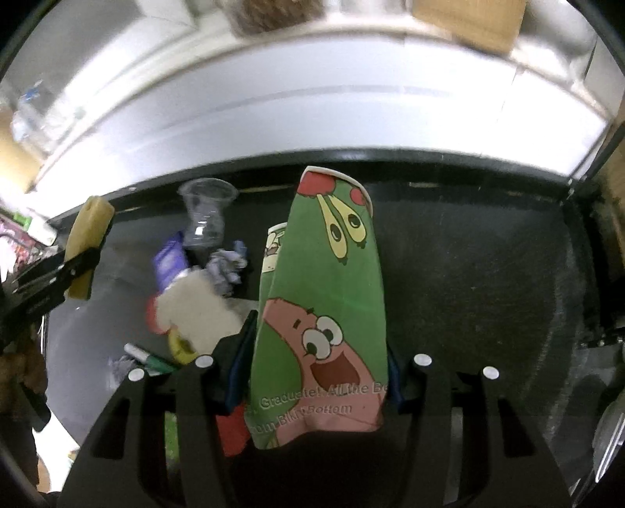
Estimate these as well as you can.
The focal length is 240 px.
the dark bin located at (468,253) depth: 21.4 cm
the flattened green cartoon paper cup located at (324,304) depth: 9.1 cm
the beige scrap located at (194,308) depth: 18.3 cm
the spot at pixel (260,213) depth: 26.6 cm
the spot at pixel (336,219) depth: 10.7 cm
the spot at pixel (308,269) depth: 9.5 cm
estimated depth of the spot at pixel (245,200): 27.7 cm
